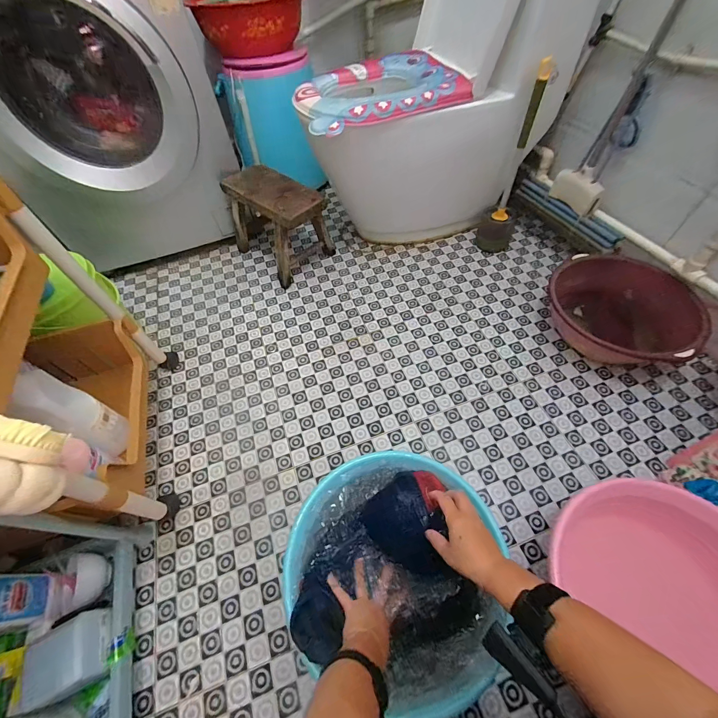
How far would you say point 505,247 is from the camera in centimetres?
110.2

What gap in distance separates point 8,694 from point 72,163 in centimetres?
114.0

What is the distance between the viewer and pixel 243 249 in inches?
45.96

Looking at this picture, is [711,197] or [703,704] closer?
[703,704]

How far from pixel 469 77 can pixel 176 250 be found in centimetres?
106.3

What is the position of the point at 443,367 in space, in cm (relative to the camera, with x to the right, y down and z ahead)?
(22.7, 2.2, 85.6)

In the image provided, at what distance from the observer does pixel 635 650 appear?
0.876 ft

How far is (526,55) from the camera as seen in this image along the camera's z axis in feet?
2.427

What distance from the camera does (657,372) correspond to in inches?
33.37

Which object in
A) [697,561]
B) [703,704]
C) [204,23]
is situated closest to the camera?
[703,704]

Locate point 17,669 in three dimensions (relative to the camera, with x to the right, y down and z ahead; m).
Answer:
(-0.519, 0.472, 0.482)

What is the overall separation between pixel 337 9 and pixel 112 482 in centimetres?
170.4

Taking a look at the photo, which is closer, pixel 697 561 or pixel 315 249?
pixel 697 561

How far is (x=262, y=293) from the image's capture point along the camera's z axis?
1058mm

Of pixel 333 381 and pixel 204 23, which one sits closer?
pixel 333 381

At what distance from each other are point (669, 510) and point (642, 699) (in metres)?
0.432

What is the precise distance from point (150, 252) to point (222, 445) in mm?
818

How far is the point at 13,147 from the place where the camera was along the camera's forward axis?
0.791 meters

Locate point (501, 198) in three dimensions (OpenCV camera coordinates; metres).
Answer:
(0.441, -0.497, 0.983)

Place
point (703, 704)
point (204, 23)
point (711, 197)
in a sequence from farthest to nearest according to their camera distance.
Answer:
point (204, 23), point (711, 197), point (703, 704)

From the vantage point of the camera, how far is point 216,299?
41.42 inches

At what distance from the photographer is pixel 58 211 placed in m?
0.944

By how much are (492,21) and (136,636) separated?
145.9 centimetres
